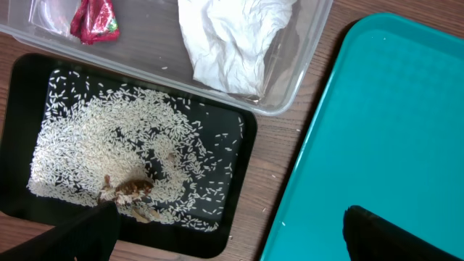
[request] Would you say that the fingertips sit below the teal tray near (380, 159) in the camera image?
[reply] Yep
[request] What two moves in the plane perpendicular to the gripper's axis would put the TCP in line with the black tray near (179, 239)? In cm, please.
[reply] Left: 7.1 centimeters, down: 19.8 centimeters
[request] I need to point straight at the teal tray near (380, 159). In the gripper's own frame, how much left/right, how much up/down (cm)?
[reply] Right: 19.7 centimeters, down: 9.8 centimeters
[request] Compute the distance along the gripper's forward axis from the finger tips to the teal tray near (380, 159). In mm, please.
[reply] 191 millimeters
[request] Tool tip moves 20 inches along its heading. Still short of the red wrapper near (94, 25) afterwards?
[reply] Nope
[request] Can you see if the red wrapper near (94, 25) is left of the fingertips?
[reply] Yep
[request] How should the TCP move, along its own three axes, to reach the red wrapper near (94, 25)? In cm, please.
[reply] Left: 15.4 centimeters, up: 6.4 centimeters, forward: 21.5 centimeters
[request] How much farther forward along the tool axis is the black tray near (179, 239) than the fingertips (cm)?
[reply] 14.8 centimeters
